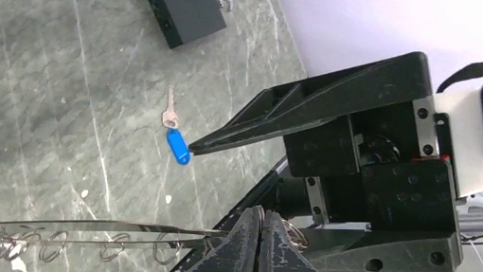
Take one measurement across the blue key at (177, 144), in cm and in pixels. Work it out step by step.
Actual span ≈ 4.9 cm
Edge pixels: (169, 128), (187, 163)
Span in pixels = √((187 − 169)² + (163 − 128)²) = 39 px
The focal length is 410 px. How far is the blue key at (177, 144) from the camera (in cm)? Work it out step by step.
Depth = focal length × actual span / span in pixels = 410 × 4.9 / 39 = 51.5 cm
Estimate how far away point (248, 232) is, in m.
0.118
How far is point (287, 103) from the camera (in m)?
0.224
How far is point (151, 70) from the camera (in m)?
0.500
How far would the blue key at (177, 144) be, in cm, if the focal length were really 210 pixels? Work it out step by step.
Depth = focal length × actual span / span in pixels = 210 × 4.9 / 39 = 26.4 cm
